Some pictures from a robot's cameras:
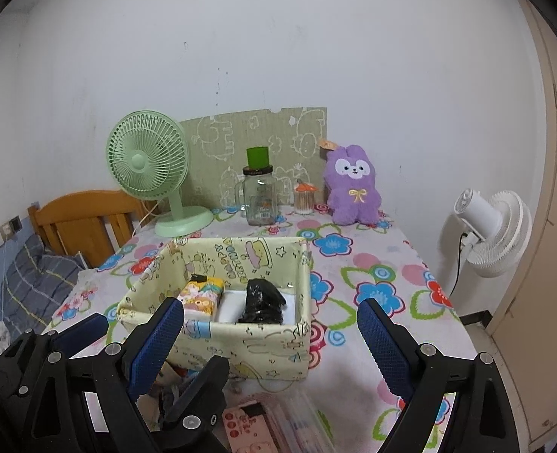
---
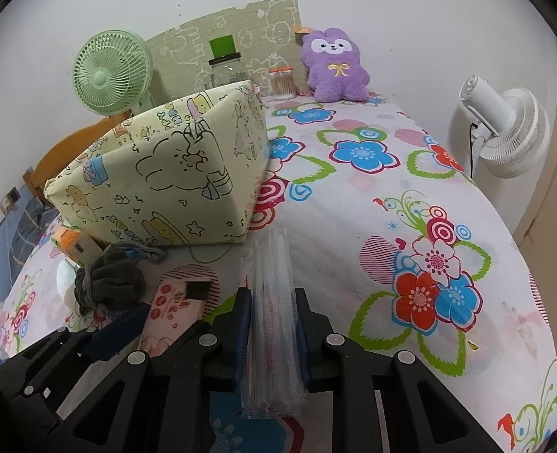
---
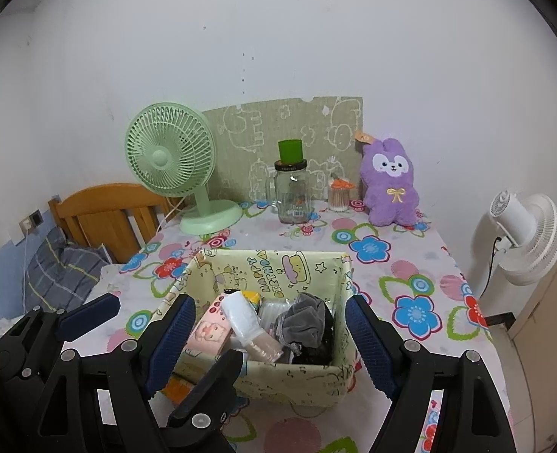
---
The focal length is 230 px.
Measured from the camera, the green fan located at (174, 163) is 41.7 centimetres away.
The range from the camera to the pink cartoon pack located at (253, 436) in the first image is 14.8 centimetres.
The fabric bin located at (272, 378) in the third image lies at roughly 15.7 centimetres from the camera.
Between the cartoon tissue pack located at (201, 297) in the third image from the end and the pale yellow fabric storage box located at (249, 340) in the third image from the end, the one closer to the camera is the pale yellow fabric storage box.
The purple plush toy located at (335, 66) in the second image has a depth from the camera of 39.0 centimetres.
